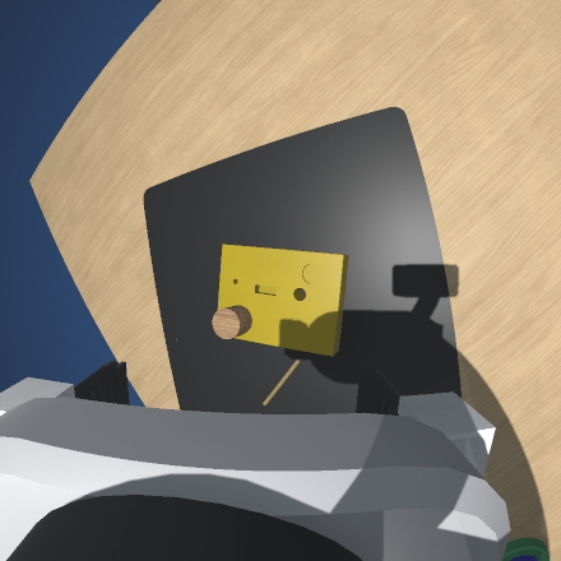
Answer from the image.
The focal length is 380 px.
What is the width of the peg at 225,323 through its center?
3.6cm
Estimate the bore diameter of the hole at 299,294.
1.5cm
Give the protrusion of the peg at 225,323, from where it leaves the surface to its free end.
3.2cm
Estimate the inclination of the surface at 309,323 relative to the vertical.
90°
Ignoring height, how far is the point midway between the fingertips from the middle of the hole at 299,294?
7.2cm
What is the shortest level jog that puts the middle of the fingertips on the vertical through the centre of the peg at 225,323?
14.9cm
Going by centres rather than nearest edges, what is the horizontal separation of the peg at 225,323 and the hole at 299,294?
8.4cm
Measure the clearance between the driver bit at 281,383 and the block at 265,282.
1.9cm
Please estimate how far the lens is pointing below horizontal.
68°
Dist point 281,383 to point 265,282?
13.1cm
